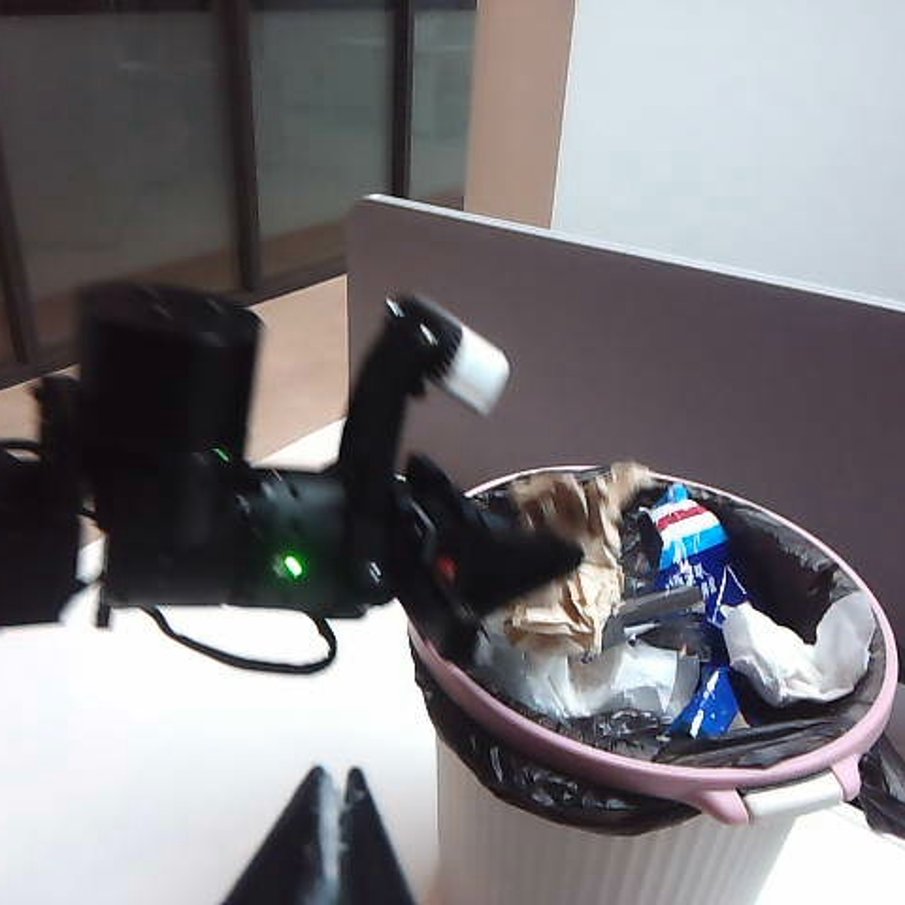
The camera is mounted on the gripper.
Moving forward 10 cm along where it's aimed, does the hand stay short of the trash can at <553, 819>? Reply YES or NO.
YES.
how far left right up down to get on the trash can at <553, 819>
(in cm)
6.7 to the right, 24.8 down
